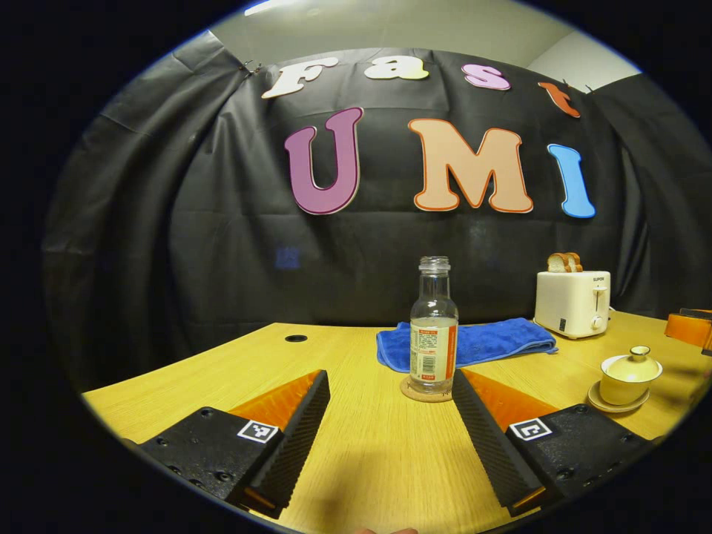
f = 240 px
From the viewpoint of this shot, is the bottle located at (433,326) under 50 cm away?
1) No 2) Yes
2
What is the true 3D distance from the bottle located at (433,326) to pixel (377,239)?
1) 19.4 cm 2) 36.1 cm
2
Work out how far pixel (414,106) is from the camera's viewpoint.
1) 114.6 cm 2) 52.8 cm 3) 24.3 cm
2
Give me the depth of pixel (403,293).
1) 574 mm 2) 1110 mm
1
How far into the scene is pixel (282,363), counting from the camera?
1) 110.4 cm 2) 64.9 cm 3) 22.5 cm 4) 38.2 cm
4
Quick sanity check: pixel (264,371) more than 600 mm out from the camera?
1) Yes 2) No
2
